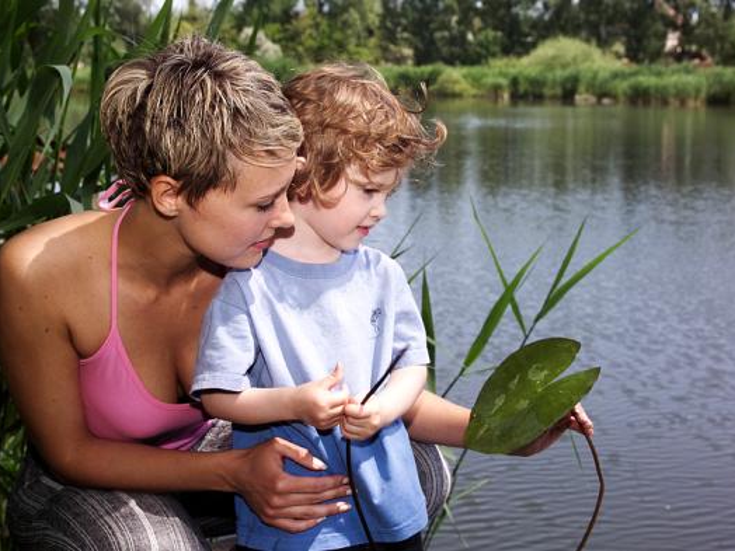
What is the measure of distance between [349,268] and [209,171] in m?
0.20

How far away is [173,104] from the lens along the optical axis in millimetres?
1312

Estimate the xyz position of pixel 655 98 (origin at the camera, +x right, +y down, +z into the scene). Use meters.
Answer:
(5.16, -3.16, 25.34)

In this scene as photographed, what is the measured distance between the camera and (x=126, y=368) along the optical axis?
144 cm

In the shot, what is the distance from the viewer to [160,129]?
132cm

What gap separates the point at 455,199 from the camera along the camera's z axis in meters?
9.30

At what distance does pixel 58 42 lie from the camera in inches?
77.6

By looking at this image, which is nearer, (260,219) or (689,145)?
(260,219)

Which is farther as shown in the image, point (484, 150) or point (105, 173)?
point (484, 150)

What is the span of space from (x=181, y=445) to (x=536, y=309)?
426cm

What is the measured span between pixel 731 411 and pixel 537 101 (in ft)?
77.5

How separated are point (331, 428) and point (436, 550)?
197cm

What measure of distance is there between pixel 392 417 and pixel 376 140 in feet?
0.90

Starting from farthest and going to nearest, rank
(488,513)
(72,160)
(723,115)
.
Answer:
1. (723,115)
2. (488,513)
3. (72,160)

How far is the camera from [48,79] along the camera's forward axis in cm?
190

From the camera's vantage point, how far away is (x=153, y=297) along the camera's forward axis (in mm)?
1486

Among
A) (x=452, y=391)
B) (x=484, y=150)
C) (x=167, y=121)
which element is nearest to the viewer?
(x=167, y=121)

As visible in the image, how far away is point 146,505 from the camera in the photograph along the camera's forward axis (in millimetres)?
1459

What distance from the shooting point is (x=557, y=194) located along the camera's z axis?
32.5 ft

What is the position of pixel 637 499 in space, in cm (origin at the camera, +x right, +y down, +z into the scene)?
(69, 57, 361)

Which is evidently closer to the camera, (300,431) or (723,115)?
(300,431)

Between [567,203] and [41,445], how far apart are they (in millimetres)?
8069

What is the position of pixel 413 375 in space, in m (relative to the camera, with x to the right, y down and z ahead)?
(0.05, 0.10, 1.45)
